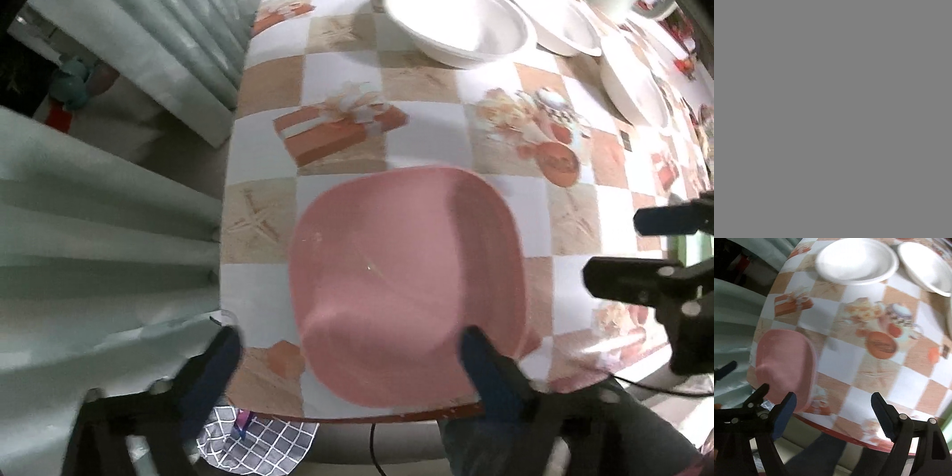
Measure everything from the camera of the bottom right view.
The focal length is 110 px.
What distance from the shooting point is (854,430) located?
16.2 centimetres

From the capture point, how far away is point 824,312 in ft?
0.547

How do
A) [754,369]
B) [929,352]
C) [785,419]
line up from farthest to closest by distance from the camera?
[754,369] > [929,352] > [785,419]

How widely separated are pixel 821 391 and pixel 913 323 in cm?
17.9

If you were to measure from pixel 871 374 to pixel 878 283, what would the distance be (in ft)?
0.465

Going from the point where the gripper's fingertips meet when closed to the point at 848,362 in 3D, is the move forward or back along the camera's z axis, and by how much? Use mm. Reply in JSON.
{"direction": "forward", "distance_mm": 33}

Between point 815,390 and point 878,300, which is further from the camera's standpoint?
point 815,390

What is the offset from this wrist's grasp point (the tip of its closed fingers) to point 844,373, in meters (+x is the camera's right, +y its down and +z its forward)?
(0.016, -0.018, 0.035)

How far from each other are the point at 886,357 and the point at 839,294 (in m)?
0.119

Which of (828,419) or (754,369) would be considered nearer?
(828,419)

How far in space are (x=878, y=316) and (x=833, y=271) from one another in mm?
114

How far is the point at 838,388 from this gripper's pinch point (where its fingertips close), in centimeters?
4.0

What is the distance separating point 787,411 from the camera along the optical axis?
3.10 inches

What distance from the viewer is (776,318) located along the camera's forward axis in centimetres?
19.1

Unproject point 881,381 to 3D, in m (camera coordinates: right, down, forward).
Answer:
(0.070, 0.035, 0.149)

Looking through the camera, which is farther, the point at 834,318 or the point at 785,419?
the point at 834,318

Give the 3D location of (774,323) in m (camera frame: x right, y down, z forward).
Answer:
(-0.114, -0.066, 0.193)

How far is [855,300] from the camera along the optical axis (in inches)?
6.01

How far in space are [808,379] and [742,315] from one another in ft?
1.601

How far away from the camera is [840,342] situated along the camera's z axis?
162 mm

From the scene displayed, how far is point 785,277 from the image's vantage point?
0.185 metres

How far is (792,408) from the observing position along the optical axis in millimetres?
87

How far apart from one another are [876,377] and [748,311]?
2.026 feet

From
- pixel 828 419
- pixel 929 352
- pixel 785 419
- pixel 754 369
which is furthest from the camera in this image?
pixel 754 369

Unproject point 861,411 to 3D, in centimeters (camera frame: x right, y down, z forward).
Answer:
(4.5, 8.4, 15.8)

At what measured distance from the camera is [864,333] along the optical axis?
0.153m

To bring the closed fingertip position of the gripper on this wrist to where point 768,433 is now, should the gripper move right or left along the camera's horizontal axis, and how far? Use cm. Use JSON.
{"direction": "left", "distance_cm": 4.1}
